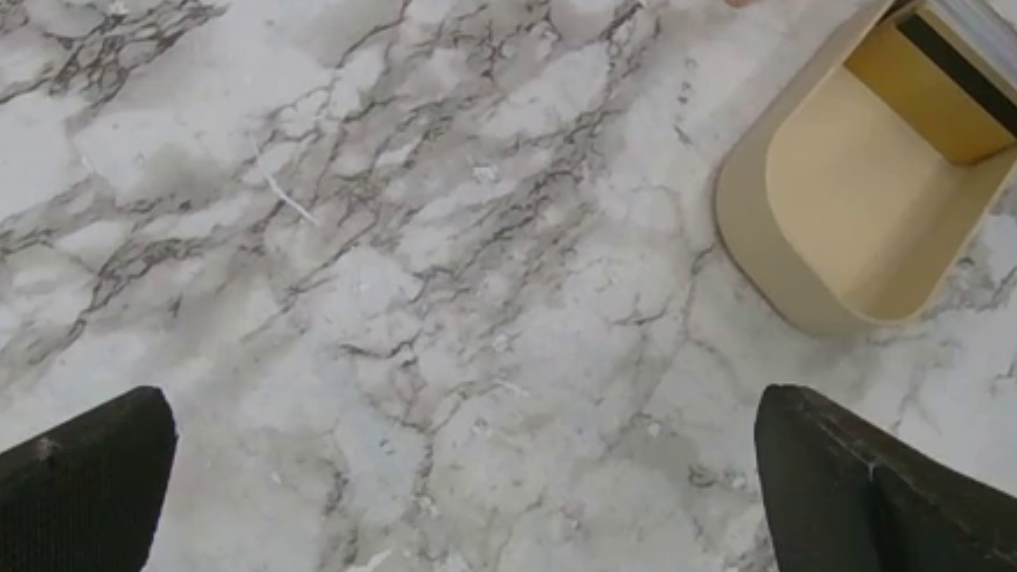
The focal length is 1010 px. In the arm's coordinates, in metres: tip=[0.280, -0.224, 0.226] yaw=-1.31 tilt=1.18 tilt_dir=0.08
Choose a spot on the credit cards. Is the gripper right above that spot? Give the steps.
Credit cards: at (959, 66)
Spot straight below the gripper: (223, 494)
Error right in the image ≈ 0.309 m
Error up in the image ≈ 0.197 m
Image right, in the arm's axes = (cos(yaw), sin(yaw)) = (cos(-1.31), sin(-1.31)) = (0.258, -0.966)
Image up, in the arm's axes = (-sin(yaw), cos(yaw)) = (0.966, 0.258)
Move = error right × image right + error up × image up = 0.309 × (0.258, -0.966) + 0.197 × (0.966, 0.258) = (0.270, -0.248) m
New position = tip + move = (0.280, -0.224) + (0.270, -0.248) = (0.550, -0.472) m
Length of the move = √(0.270² + (-0.248)²) = 0.367 m
Lined up (within 0.02 m)? 0.367 ≥ 0.02, so no
